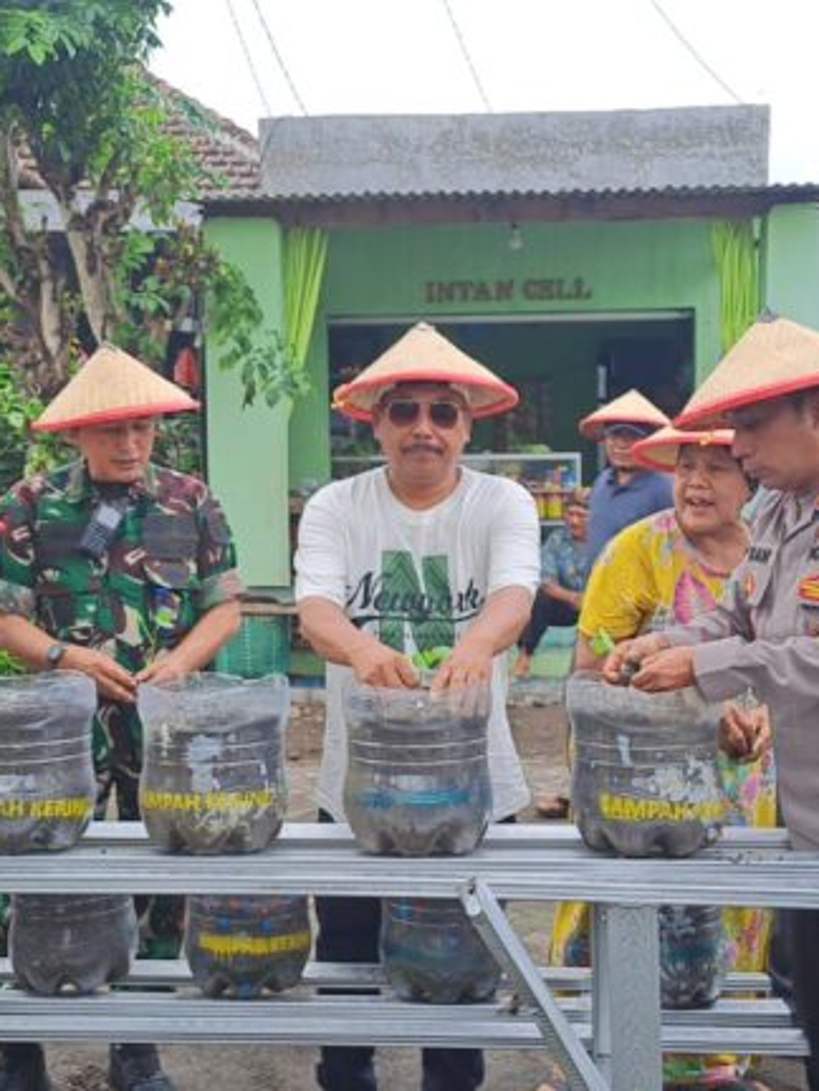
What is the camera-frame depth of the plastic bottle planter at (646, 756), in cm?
248.4
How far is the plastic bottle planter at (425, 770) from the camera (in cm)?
250.4
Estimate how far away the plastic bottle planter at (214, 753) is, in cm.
252.3
